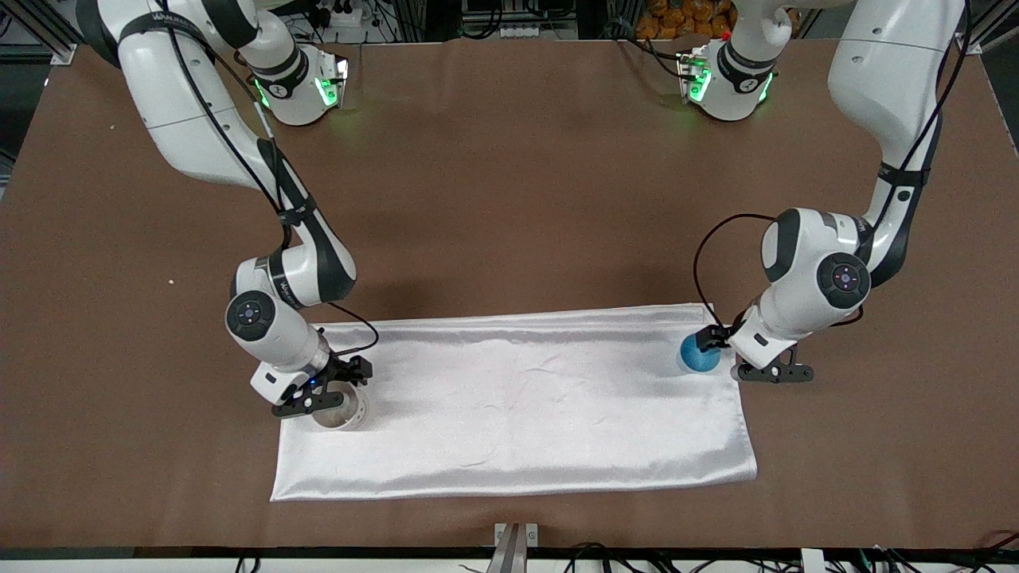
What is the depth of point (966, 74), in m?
1.310
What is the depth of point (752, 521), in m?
0.955
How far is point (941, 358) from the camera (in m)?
1.048
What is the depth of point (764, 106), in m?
1.255
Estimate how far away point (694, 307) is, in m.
1.076
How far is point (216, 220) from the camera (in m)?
1.191
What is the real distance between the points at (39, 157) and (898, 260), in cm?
175.4
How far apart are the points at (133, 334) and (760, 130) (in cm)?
146.8
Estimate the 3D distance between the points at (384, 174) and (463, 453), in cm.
65.3
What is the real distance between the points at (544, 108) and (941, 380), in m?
1.008
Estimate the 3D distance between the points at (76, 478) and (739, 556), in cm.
125.4
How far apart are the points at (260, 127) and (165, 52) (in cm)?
70.1
